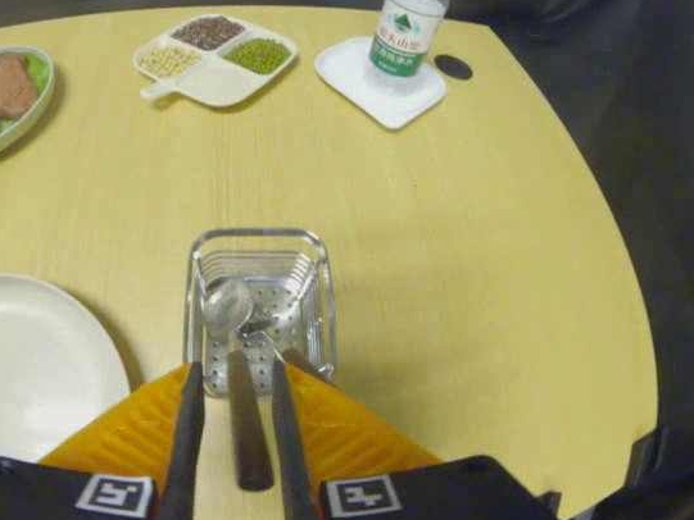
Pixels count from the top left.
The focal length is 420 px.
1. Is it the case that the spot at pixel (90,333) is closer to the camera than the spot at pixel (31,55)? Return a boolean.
True
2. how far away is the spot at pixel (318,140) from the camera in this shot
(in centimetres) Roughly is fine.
41cm.
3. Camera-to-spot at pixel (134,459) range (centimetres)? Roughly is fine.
8cm.
